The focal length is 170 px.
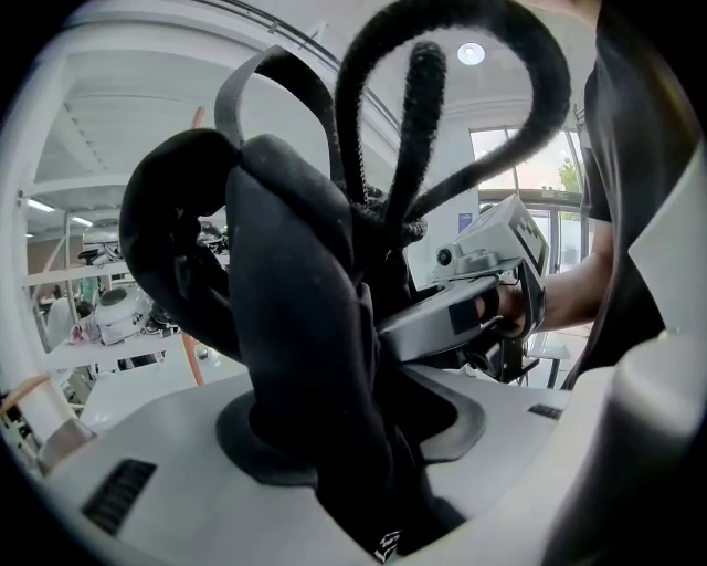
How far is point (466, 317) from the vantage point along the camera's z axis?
9.5 centimetres

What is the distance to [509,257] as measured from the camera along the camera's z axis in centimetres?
10.6

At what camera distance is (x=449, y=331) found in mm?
95

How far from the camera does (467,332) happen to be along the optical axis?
0.095 meters

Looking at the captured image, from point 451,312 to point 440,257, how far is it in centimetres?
9.5

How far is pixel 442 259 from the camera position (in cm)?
17.0

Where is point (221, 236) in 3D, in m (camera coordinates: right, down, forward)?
(-0.916, -0.306, 0.945)

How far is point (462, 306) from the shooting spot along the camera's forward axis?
95mm

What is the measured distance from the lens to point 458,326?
0.313 feet

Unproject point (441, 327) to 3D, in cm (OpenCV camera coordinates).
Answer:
(5.4, 2.9, 9.5)

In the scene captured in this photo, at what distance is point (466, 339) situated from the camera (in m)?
0.094

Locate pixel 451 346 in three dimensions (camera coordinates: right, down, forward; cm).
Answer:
(6.1, 4.2, 9.4)

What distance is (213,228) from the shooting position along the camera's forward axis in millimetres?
887
